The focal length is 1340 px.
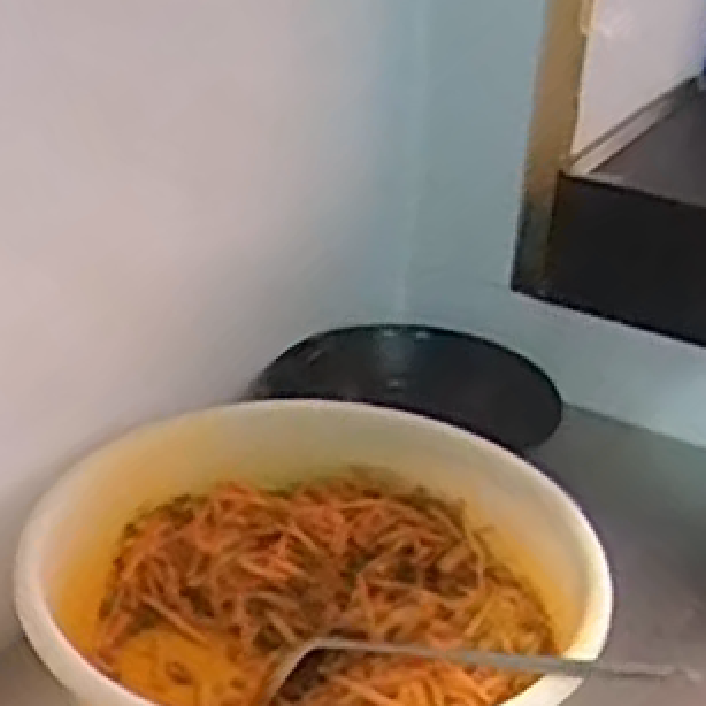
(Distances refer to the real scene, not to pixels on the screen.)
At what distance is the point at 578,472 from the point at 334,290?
400mm

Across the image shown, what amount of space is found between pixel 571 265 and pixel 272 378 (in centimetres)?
30.1

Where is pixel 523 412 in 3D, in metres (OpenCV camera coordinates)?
(0.148, 0.052, 1.160)

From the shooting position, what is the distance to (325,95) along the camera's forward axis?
135.1 cm

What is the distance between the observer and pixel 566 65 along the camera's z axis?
1.148 m

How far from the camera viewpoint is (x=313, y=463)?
39.96 inches

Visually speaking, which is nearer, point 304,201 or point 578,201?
point 578,201

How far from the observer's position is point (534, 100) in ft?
3.885

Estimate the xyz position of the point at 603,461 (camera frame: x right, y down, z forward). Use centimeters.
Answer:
(21.6, 9.3, 115.1)

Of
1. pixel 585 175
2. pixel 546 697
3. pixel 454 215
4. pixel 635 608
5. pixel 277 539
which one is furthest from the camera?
pixel 454 215

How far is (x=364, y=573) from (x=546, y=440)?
27.4cm

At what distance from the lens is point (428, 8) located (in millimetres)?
1206

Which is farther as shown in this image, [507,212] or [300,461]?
[507,212]

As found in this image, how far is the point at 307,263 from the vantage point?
4.768 ft

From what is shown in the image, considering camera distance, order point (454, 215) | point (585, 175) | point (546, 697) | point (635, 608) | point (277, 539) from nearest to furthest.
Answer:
point (546, 697) < point (277, 539) < point (635, 608) < point (585, 175) < point (454, 215)

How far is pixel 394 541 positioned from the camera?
37.66 inches

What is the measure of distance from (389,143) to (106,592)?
0.577 meters

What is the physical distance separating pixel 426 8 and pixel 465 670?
647 millimetres

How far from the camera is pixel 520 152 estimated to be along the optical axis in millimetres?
1215

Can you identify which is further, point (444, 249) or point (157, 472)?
point (444, 249)

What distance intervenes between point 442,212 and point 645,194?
0.248m

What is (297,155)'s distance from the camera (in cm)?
140.6

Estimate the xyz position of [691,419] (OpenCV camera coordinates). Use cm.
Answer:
(31.4, 6.2, 124.3)
